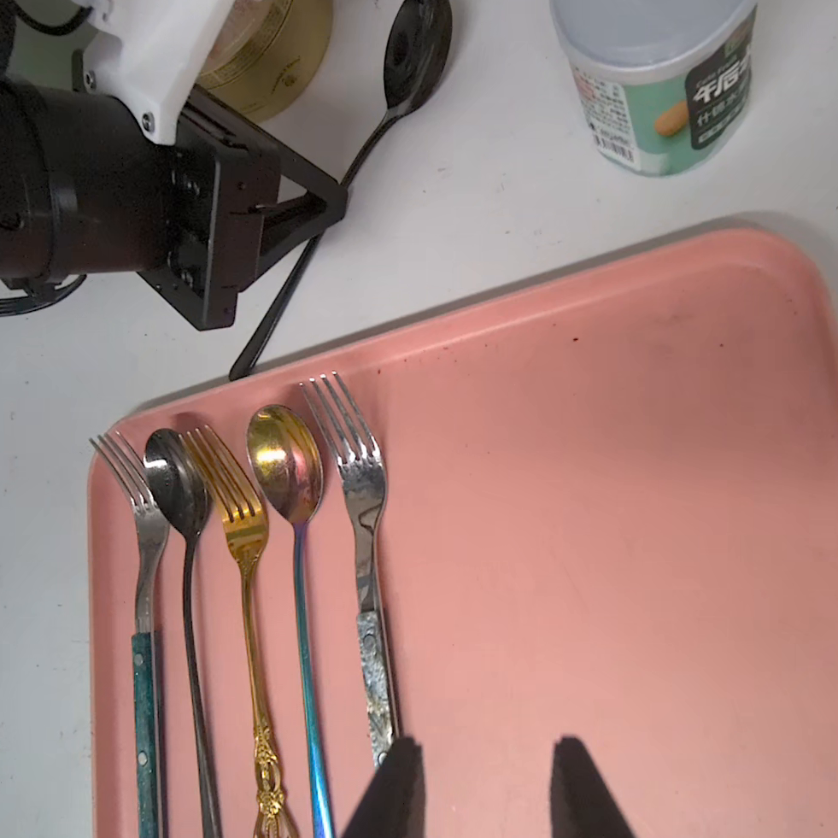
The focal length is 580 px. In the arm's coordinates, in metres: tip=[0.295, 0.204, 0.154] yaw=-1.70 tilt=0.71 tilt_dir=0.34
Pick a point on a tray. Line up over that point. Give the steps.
Tray: at (643, 579)
Spot straight below the gripper: (617, 636)
Error right in the image ~ 0.010 m
Error up in the image ~ 0.021 m
Image right, in the arm's axes = (cos(yaw), sin(yaw)) = (cos(-1.70), sin(-1.70)) = (-0.129, -0.992)
Image up, in the arm's axes = (-sin(yaw), cos(yaw)) = (0.992, -0.129)
Move = error right * image right + error up * image up = 0.010 * (-0.129, -0.992) + 0.021 * (0.992, -0.129) = (0.020, -0.013) m
New position = tip + move = (0.295, 0.204) + (0.020, -0.013) = (0.315, 0.191) m
Distance to move = sqrt(0.020**2 + (-0.013)**2) = 0.024 m
Lined up to begin with (within 0.02 m)? 0.024 >= 0.02, so no
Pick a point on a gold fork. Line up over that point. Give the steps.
Gold fork: at (227, 479)
Spot straight below the gripper: (617, 636)
Error right in the image ~ -0.197 m
Error up in the image ~ 0.062 m
Image right, in the arm's axes = (cos(yaw), sin(yaw)) = (cos(-1.70), sin(-1.70)) = (-0.129, -0.992)
Image up, in the arm's axes = (-sin(yaw), cos(yaw)) = (0.992, -0.129)
Move = error right * image right + error up * image up = -0.197 * (-0.129, -0.992) + 0.062 * (0.992, -0.129) = (0.087, 0.187) m
New position = tip + move = (0.295, 0.204) + (0.087, 0.187) = (0.382, 0.391) m
Distance to move = sqrt(0.087**2 + 0.187**2) = 0.206 m
Lined up to begin with (within 0.02 m)? 0.206 >= 0.02, so no
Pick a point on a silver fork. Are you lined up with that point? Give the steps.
Silver fork: at (341, 422)
Spot straight below the gripper: (617, 636)
Error right in the image ~ -0.131 m
Error up in the image ~ 0.087 m
Image right, in the arm's axes = (cos(yaw), sin(yaw)) = (cos(-1.70), sin(-1.70)) = (-0.129, -0.992)
Image up, in the arm's axes = (-sin(yaw), cos(yaw)) = (0.992, -0.129)
Move = error right * image right + error up * image up = -0.131 * (-0.129, -0.992) + 0.087 * (0.992, -0.129) = (0.103, 0.119) m
New position = tip + move = (0.295, 0.204) + (0.103, 0.119) = (0.398, 0.323) m
Distance to move = sqrt(0.103**2 + 0.119**2) = 0.157 m
Lined up (within 0.02 m)? 0.157 >= 0.02, so no
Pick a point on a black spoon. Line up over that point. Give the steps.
Black spoon: at (421, 31)
Spot straight below the gripper: (617, 636)
Error right in the image ~ -0.084 m
Error up in the image ~ 0.260 m
Image right, in the arm's axes = (cos(yaw), sin(yaw)) = (cos(-1.70), sin(-1.70)) = (-0.129, -0.992)
Image up, in the arm's axes = (-sin(yaw), cos(yaw)) = (0.992, -0.129)
Move = error right * image right + error up * image up = -0.084 * (-0.129, -0.992) + 0.260 * (0.992, -0.129) = (0.269, 0.050) m
New position = tip + move = (0.295, 0.204) + (0.269, 0.050) = (0.564, 0.254) m
Distance to move = sqrt(0.269**2 + 0.050**2) = 0.274 m
Lined up to begin with (within 0.02 m)? 0.274 >= 0.02, so no
